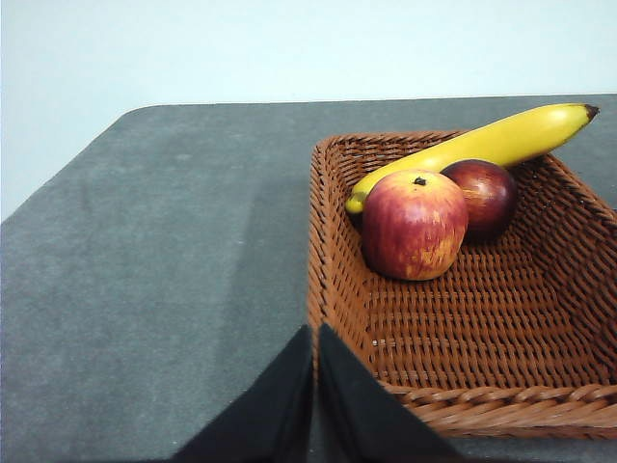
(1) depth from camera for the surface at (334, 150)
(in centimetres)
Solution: ~39 centimetres
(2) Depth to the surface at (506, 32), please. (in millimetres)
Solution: ~645 millimetres
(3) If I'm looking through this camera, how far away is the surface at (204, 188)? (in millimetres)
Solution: ~447 millimetres
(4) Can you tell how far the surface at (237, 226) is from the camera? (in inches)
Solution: ~15 inches
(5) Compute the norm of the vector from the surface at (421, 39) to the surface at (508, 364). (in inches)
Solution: ~21 inches
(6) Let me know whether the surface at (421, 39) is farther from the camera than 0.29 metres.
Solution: yes
